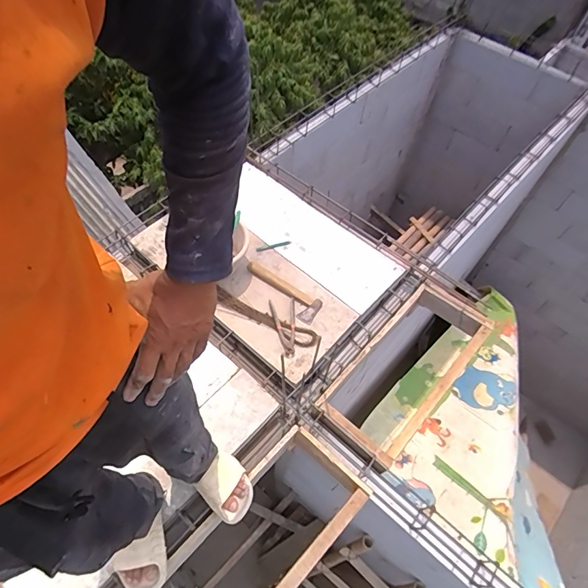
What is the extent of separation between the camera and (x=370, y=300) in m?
1.51

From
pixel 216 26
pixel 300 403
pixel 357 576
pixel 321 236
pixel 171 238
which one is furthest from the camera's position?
pixel 357 576

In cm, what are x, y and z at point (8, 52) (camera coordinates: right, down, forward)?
(-10.3, -8.7, 14.9)

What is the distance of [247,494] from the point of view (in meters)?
1.14

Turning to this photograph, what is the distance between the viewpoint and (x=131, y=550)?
1036mm

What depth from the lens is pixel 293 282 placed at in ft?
5.14

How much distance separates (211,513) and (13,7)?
124.6 centimetres

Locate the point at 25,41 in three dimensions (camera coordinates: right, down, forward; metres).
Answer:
(-0.099, -0.094, 0.153)

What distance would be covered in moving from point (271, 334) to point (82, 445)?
3.297 feet

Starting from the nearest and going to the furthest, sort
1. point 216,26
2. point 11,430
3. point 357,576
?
point 11,430, point 216,26, point 357,576

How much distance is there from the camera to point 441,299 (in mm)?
1578

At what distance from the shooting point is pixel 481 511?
2.46 m

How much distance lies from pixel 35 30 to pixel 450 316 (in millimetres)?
1584

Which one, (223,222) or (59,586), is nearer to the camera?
(223,222)

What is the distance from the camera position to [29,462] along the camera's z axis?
1.108 ft

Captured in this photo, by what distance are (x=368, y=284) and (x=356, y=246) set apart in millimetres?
188

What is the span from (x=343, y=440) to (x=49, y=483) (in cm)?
106.4

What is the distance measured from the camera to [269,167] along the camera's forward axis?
186.5 centimetres

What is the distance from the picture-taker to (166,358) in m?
0.49

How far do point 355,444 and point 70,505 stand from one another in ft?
3.23

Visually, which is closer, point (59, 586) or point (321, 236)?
point (59, 586)

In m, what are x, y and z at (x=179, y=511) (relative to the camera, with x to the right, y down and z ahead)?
(-0.320, 0.605, 1.152)

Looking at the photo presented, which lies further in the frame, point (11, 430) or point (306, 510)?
point (306, 510)
